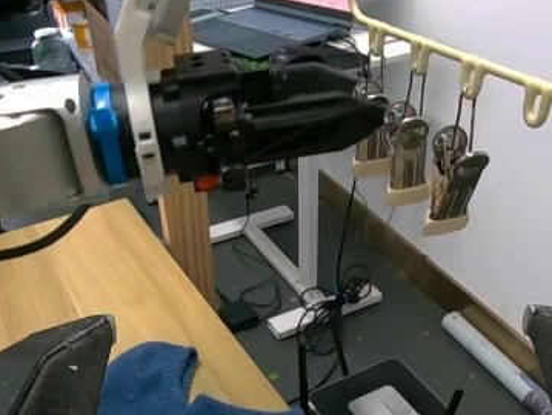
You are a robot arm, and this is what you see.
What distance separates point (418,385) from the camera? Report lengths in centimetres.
120.1 centimeters
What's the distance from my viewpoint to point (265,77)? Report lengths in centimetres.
27.6 centimeters
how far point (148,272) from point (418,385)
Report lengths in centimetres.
82.3 centimeters
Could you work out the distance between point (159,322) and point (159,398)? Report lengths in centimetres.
9.5 centimeters
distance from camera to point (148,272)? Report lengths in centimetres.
55.9 centimeters
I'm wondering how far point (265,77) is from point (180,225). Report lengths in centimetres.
34.4 centimeters
